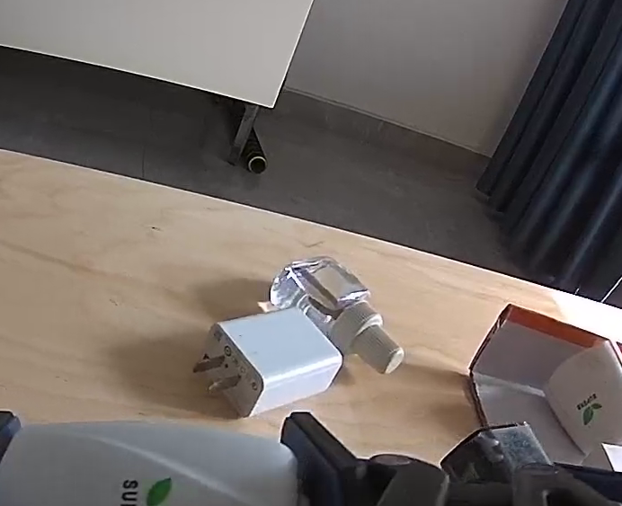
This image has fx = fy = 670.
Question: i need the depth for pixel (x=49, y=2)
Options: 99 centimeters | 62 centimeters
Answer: 99 centimeters

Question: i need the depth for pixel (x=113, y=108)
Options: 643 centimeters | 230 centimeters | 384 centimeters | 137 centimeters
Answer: 137 centimeters

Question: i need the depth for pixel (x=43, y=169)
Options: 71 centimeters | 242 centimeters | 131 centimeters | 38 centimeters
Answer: 38 centimeters

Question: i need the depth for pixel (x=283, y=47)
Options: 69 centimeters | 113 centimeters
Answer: 113 centimeters

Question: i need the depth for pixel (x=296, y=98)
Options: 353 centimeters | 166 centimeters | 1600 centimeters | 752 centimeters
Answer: 166 centimeters

